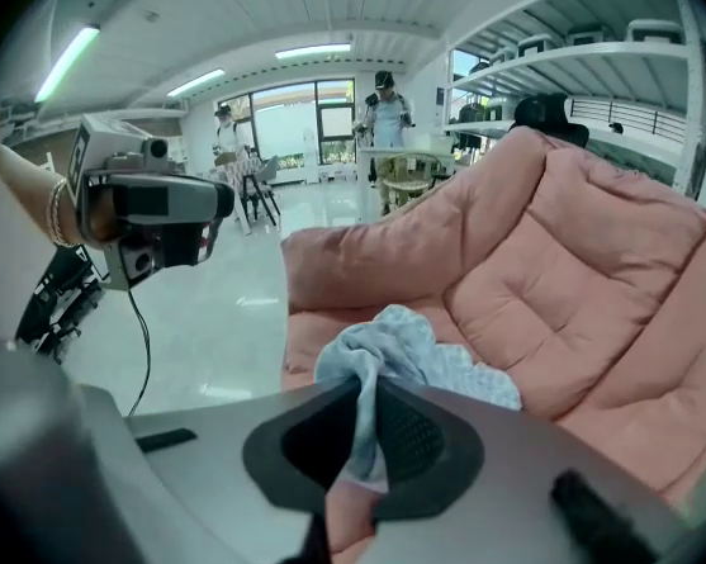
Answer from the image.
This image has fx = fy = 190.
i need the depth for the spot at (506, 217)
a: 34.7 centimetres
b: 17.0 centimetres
a
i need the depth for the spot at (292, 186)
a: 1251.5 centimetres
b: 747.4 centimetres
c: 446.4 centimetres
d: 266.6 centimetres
c
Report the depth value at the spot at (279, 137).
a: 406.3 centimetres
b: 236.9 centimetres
a
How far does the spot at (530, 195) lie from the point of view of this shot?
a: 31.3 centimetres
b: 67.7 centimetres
a
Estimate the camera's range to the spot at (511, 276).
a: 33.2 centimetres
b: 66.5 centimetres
a
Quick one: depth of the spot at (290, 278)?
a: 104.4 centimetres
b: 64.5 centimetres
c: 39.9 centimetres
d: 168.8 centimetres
c
